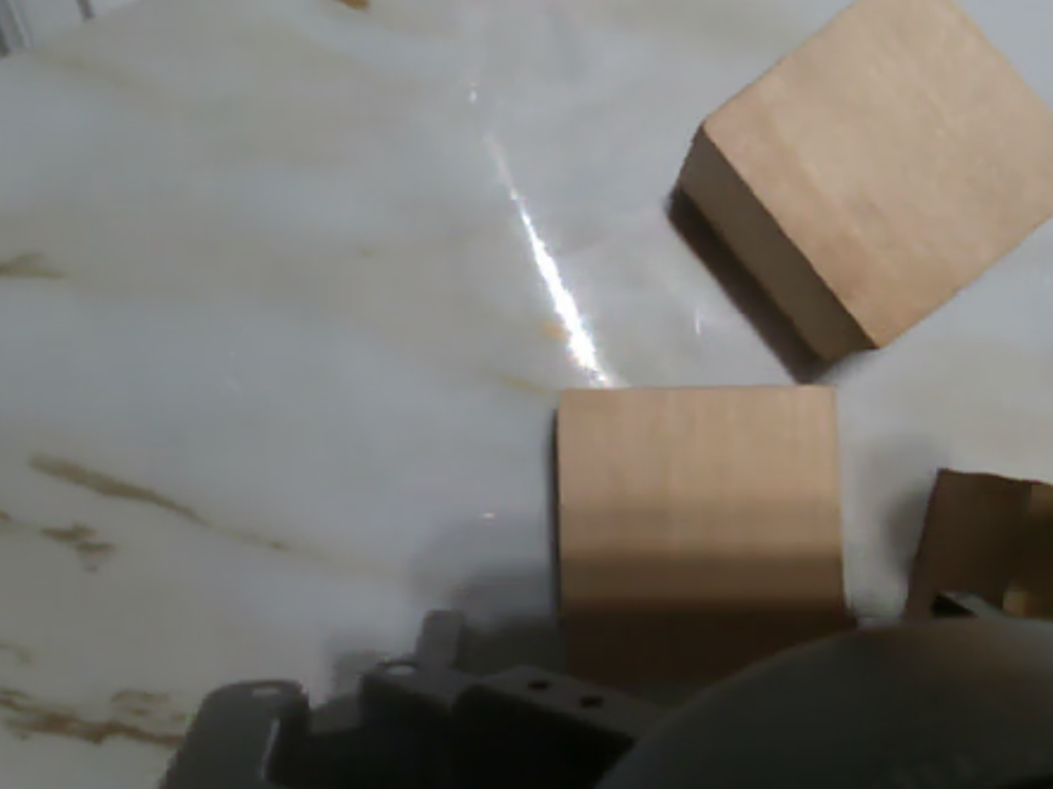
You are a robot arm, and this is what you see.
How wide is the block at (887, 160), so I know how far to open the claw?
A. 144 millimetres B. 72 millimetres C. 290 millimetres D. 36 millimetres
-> B. 72 millimetres
